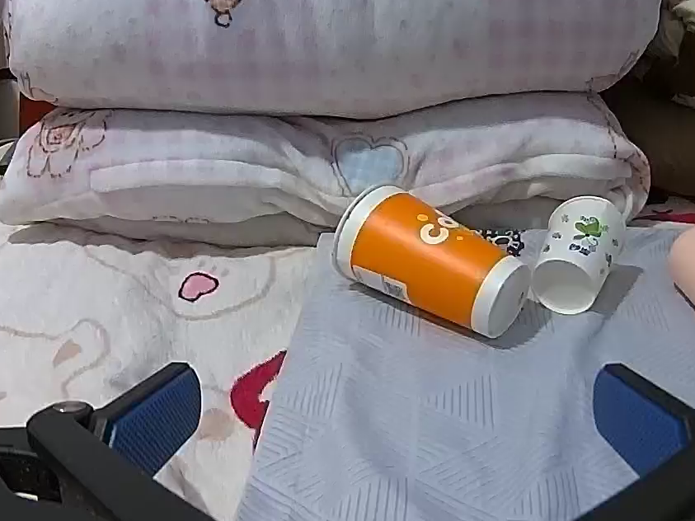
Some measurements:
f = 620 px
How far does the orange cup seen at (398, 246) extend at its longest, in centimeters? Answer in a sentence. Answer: Tip to tip, the orange cup seen at (398, 246) measures about 15.2 cm.
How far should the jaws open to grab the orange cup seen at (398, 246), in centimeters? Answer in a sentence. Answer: Width-wise, the orange cup seen at (398, 246) comes in at 7.1 cm.
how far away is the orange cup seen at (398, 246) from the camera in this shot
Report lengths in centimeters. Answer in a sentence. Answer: From where the picture was taken, the orange cup seen at (398, 246) is about 45.8 cm away.
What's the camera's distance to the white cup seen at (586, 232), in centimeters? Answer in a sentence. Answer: Measured from the camera, the white cup seen at (586, 232) is 46.6 cm away.
